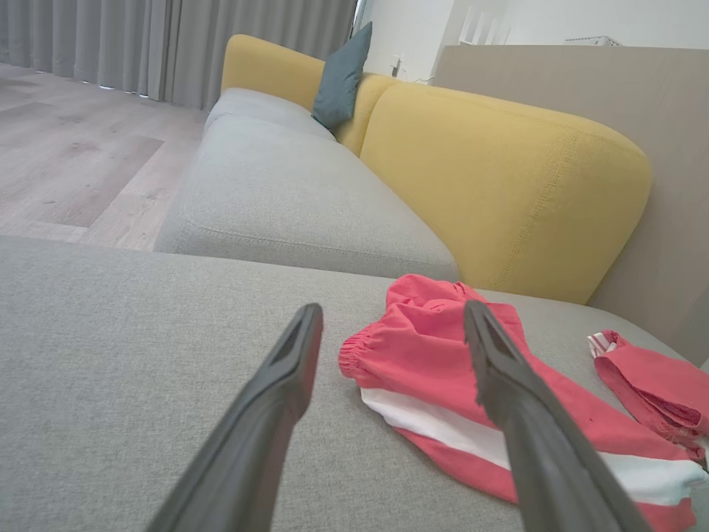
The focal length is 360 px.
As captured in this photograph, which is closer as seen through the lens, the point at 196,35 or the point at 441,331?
the point at 441,331

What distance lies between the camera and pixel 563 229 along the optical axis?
2.176ft

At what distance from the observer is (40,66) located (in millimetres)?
2929

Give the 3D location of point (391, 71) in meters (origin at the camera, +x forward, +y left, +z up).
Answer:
(2.270, -0.234, 1.211)

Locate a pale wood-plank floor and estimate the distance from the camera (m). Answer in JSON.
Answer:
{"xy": [14, 148], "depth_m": 1.489}

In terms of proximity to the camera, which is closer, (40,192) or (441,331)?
(441,331)

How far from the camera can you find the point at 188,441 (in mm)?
214

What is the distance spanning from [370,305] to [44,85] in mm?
3296

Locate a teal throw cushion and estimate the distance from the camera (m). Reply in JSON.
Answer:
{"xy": [341, 78], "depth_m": 1.766}

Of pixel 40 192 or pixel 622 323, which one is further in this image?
pixel 40 192

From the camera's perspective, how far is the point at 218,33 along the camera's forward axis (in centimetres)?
311.3

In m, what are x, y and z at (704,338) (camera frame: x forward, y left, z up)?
(0.696, -0.770, -0.157)

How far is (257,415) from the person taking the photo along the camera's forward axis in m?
0.069

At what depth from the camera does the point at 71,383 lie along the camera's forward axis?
231 millimetres

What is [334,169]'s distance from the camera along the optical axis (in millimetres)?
1032

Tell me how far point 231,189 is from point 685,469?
70.9cm

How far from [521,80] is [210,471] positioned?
141.8 cm

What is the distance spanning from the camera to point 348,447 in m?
0.233

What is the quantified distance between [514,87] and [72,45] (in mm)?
3371
